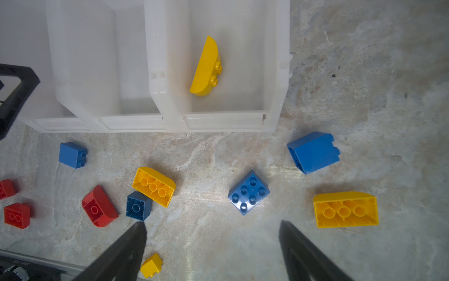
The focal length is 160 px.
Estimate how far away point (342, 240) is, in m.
0.212
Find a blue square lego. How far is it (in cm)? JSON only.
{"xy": [249, 192], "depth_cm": 21.1}
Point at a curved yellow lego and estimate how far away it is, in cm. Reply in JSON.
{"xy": [206, 68], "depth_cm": 18.8}
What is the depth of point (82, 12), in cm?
19.1
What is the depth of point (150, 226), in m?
0.269
